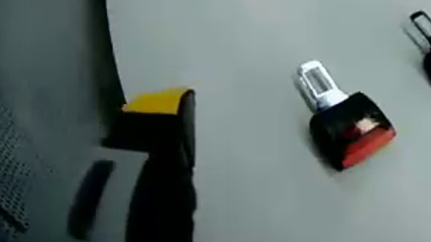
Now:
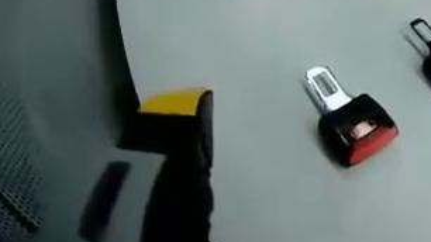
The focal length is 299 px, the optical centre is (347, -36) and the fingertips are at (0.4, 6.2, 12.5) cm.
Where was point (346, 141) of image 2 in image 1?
[339, 143]
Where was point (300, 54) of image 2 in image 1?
[293, 48]
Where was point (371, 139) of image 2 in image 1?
[366, 141]
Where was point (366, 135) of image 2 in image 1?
[362, 136]
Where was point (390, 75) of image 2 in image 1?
[388, 71]
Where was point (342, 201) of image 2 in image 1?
[335, 205]
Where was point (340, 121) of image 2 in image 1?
[333, 121]
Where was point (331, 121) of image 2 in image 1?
[323, 121]
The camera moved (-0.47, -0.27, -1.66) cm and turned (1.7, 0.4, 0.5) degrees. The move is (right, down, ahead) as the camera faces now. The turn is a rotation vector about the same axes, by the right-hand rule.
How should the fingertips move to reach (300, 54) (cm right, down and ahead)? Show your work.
Match in image 1: (293, 48)
Lens distortion: small
With the camera's turn undone = (293, 48) rotated by (-1.7, -0.4, -0.5) degrees = (291, 58)
Disparity in x = 291 − 300 = -9 px, too small to triangulate
Estimated depth ≈ 25.7 cm
Right of the camera ≈ -4.2 cm
Down from the camera ≈ 8.0 cm
From the fingertips = (right, down, depth) − fingertips = (-4.2, 8.0, 25.7) − (0.4, 6.2, 12.5) = (-4.6, 1.8, 13.2) cm
Between the fingers? no
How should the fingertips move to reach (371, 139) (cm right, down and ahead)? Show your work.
Match in image 1: (366, 141)
Lens distortion: too large to triangulate
Estimated depth ≈ 18.6 cm
Right of the camera ≈ 1.7 cm
Down from the camera ≈ 12.5 cm
From the fingertips = (right, down, depth) − fingertips = (1.7, 12.5, 18.6) − (0.4, 6.2, 12.5) = (1.3, 6.3, 6.1) cm
Between the fingers? no
